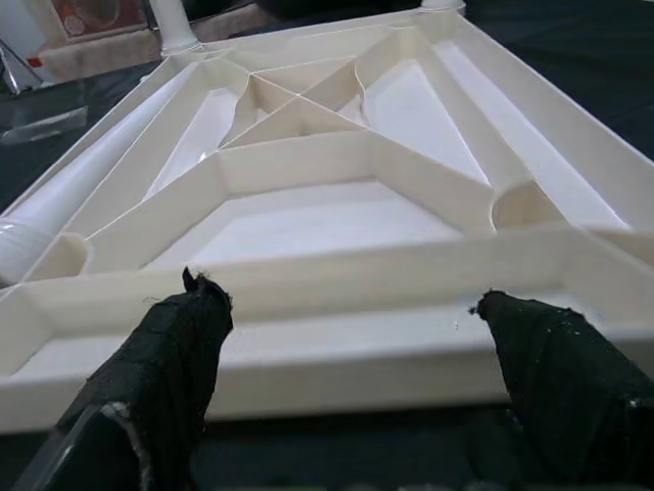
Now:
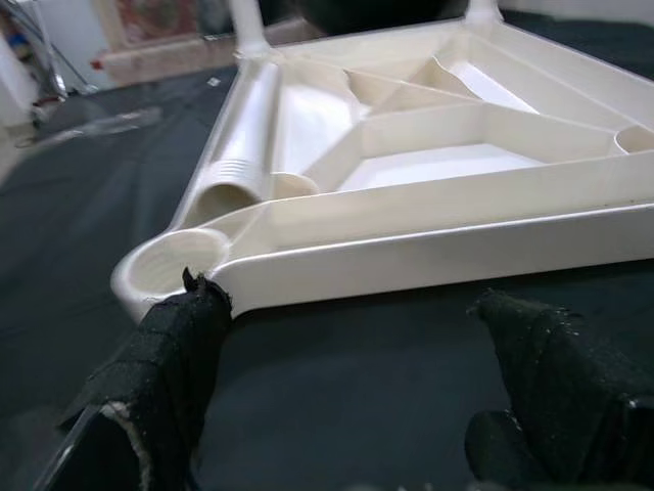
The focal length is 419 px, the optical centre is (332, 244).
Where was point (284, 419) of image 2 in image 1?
out of view
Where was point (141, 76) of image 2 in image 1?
[85, 71]
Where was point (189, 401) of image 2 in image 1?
on the gripper
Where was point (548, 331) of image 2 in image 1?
on the gripper
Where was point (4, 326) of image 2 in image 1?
out of view
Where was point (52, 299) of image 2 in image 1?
out of view
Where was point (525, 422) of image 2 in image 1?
on the gripper
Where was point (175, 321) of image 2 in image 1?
on the gripper
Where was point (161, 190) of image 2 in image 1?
hidden
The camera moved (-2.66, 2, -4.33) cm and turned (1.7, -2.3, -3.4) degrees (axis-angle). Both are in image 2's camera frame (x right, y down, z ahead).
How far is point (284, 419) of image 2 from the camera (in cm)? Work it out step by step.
Match in image 1: out of view, so can't triangulate
Estimated depth ≈ 17.1 cm
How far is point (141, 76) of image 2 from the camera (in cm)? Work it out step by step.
Match in image 1: (85, 71)
Lens distortion: small
Corrected for the turn = (85, 71) rotated by (-1.7, 2.3, 3.4) degrees = (120, 76)
Parallax in x = 120 - 141 = -21 px
Pixels from centre = 120 - 332 = -212 px
Depth = (focal length × move right - pixels from centre × move ahead) / parallax = (419 × (-2.66) - (-212) × (-4.33)) / (-21) = (-1114.54 - 917.96) / (-21) = -2032.5 / (-21) = 96.8 cm
